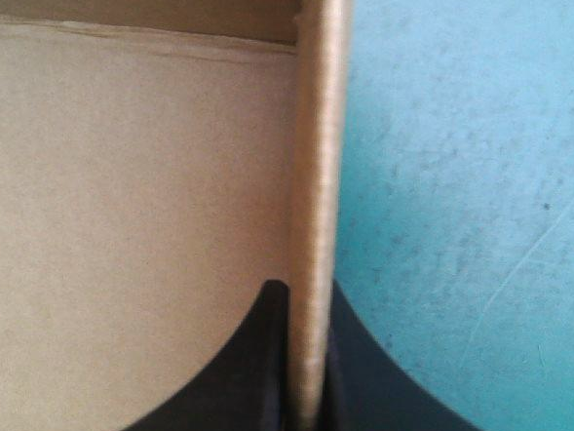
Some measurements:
Input: Going by depth from the camera, is pixel 477,301 the nearer one relative to pixel 363,430? Return a boolean.
Output: False
Input: Going by depth from the camera, is pixel 46,418 the nearer one relative to pixel 425,185? Return a boolean.
Output: False
Input: Pixel 246,238: more than 0.3 meters from the lens or not? Return a boolean.
Output: False
Input: Does pixel 119,247 lie beyond 0.08 meters of the camera? Return a boolean.
Output: True
Input: From this vantage point, how far off is pixel 91,346?
Output: 0.186 meters
Input: What's the straight distance from pixel 425,185 over to pixel 91,346?
Output: 0.136 meters
Input: Calculate the distance from pixel 477,301 to pixel 119,247.
Output: 0.128 meters
